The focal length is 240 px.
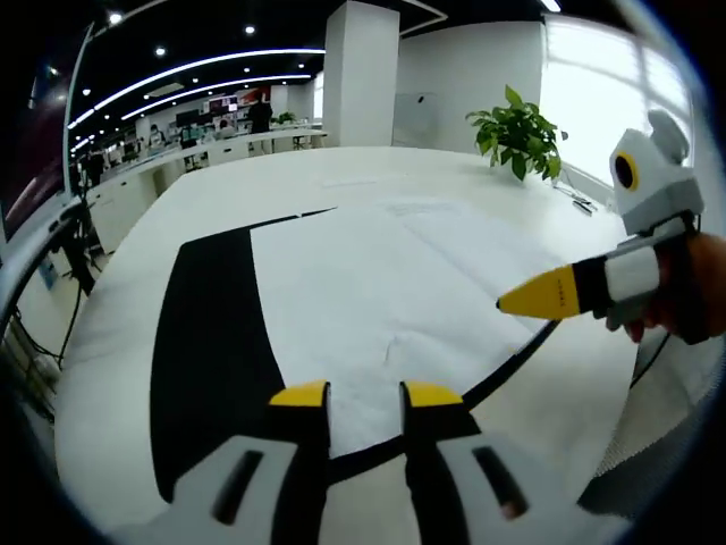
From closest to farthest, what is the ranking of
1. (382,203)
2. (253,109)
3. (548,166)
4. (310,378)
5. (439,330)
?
(310,378), (439,330), (382,203), (548,166), (253,109)

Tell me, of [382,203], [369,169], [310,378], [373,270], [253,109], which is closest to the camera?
[310,378]

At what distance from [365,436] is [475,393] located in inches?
3.08

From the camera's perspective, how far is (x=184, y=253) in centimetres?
25.2

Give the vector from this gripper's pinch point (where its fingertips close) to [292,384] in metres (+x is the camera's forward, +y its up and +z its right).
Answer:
(0.019, -0.012, -0.050)

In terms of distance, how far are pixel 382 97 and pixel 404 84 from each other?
3.580ft

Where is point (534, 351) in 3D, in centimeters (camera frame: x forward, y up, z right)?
(15.8, -6.7, 14.4)

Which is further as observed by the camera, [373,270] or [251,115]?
[251,115]

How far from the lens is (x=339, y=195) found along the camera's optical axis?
41.7cm

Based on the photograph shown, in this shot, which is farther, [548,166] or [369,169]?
[548,166]

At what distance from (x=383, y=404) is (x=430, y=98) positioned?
3.521 meters

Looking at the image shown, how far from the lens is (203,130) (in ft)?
11.922

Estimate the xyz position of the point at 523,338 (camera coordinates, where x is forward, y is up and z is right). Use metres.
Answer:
(0.156, -0.053, 0.126)

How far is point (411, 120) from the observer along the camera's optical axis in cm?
297.3

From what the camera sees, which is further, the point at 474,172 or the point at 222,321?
the point at 474,172

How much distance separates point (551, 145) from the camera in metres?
0.578

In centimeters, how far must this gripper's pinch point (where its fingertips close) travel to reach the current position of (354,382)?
2.7

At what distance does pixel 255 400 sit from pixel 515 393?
0.578ft

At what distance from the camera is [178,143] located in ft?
10.775

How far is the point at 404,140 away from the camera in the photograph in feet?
10.672

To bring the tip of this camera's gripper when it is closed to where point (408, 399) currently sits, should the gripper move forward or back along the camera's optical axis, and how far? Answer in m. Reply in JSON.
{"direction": "back", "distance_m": 0.028}

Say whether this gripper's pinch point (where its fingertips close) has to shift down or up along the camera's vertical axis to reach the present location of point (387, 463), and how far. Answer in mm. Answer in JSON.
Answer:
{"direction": "down", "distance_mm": 45}

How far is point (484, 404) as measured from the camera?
12.6 cm

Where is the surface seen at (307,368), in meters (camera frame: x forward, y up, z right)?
(0.145, -0.063, -0.038)

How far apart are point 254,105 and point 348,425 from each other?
4.729m

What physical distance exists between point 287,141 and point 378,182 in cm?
467.0

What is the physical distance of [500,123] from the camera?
656 millimetres
